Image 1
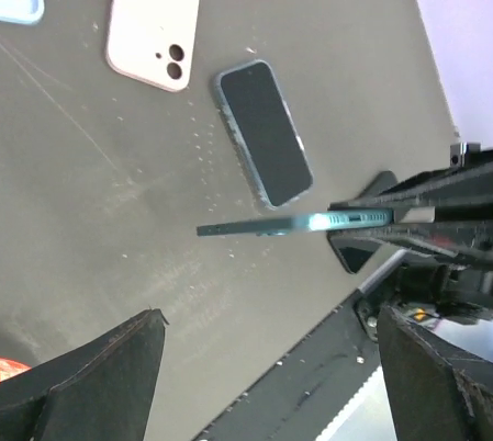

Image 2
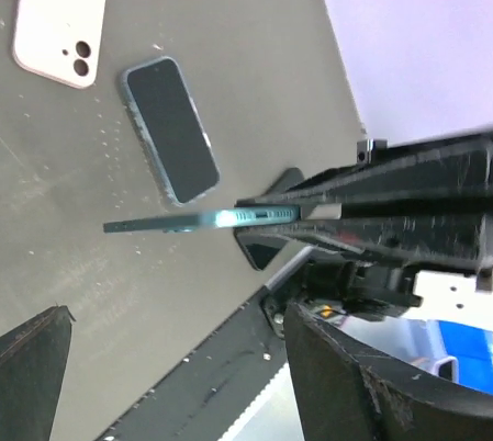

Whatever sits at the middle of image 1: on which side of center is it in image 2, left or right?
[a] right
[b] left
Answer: b
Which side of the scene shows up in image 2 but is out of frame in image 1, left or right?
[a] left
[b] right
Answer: b
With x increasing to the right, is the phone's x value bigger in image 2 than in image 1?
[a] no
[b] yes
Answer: a
